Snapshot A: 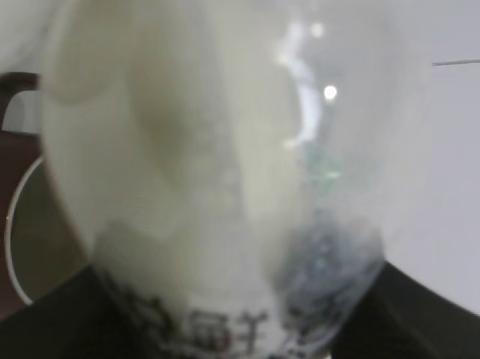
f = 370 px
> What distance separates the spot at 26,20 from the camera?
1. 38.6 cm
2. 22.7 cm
2.
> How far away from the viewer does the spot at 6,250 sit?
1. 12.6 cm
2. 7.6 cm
1.
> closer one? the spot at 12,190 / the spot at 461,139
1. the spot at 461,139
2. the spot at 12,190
2.
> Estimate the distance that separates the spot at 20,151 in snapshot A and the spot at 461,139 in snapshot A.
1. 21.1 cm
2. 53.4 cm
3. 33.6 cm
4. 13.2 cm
3.
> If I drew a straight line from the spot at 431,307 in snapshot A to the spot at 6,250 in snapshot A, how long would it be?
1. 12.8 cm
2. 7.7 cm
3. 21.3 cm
1.
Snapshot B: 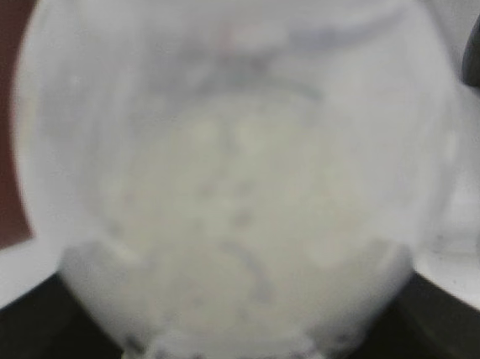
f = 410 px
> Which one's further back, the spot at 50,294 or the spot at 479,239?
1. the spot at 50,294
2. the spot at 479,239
2.
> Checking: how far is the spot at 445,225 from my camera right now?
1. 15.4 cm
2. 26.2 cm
1.
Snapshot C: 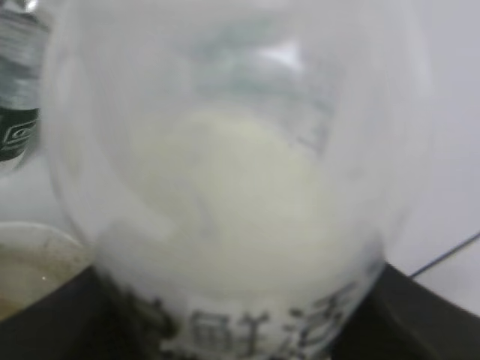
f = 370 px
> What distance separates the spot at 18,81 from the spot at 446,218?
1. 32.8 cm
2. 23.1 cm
1.
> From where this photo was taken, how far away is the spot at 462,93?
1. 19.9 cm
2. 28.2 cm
2.
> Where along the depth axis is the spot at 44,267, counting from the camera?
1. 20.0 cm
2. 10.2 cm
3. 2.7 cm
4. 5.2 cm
1.
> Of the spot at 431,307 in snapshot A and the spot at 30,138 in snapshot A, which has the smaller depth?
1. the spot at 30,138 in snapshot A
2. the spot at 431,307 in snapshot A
2.
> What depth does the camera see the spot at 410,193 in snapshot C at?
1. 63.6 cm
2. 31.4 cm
2.
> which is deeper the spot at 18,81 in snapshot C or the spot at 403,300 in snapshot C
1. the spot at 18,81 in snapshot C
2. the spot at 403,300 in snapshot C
1.
